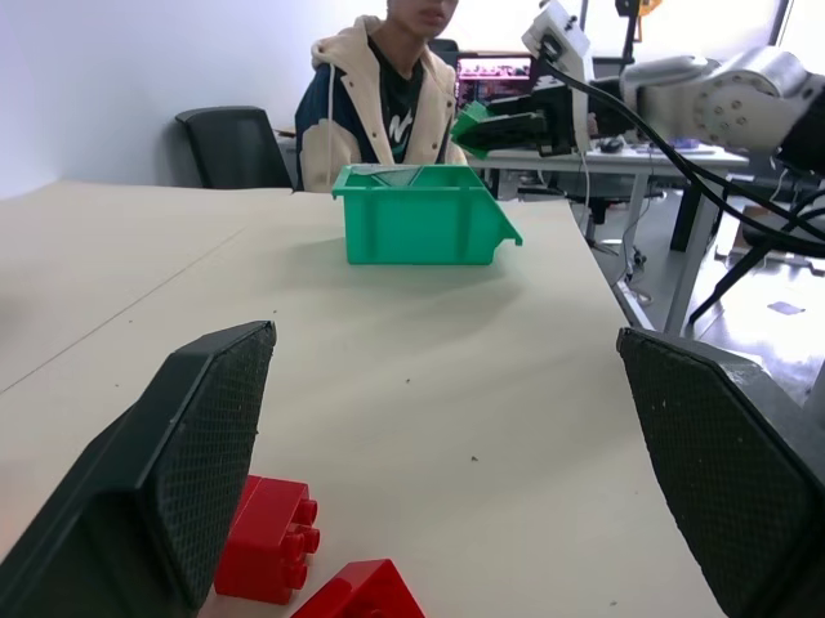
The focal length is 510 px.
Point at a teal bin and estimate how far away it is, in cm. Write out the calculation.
Pixel: (407, 213)
Edge pixels: (344, 215), (503, 215)
Span in pixels = 503 - 344 = 159 px
Actual span ≈ 14.6 cm
Depth = focal length * actual span / span in pixels = 510 * 14.6 / 159 = 46.8 cm
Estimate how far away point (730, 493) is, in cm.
6.8
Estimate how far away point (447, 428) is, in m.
0.281
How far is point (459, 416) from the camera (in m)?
0.289
